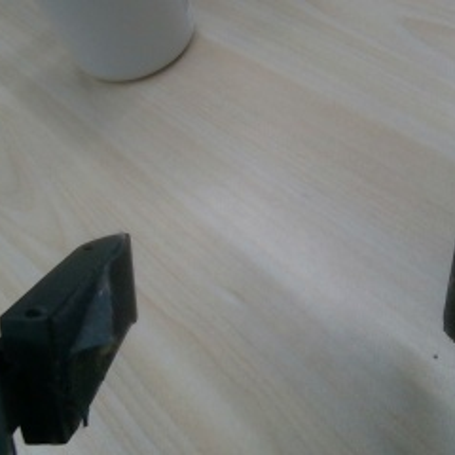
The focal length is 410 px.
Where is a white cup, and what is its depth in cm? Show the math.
Position in the image: (126, 35)
Endpoints: (63, 40), (188, 40)
Span in the image = 188 − 63 = 125 px
Real span ≈ 6.2 cm
Distance from the camera = focal length × real span / span in the image = 410 × 6.2 / 125 = 20.3 cm
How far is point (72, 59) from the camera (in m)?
0.238
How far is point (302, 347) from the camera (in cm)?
13.6
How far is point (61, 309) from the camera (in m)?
0.066
